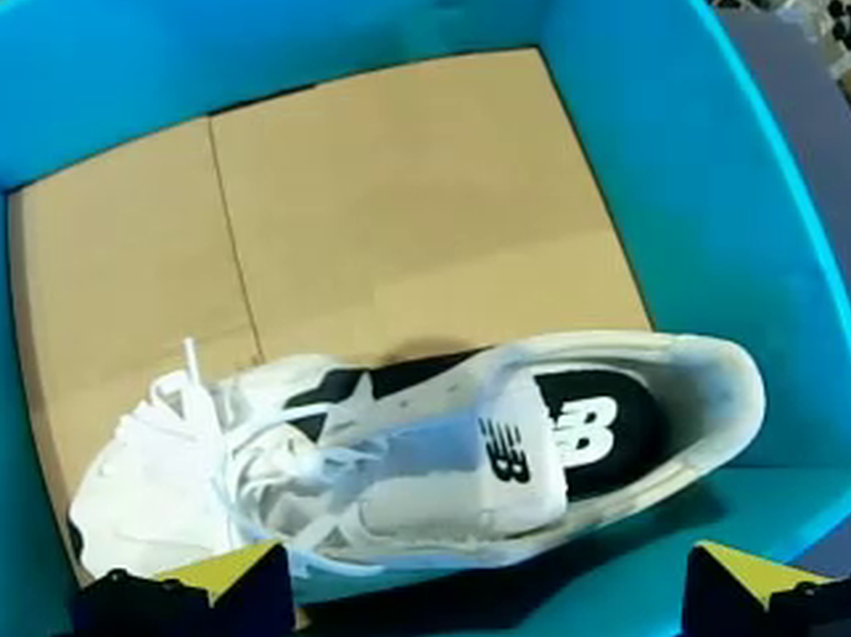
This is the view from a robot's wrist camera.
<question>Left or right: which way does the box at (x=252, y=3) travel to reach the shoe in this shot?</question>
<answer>right</answer>
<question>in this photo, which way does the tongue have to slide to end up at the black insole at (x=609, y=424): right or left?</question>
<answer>right</answer>
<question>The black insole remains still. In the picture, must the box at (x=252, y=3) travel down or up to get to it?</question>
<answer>down</answer>
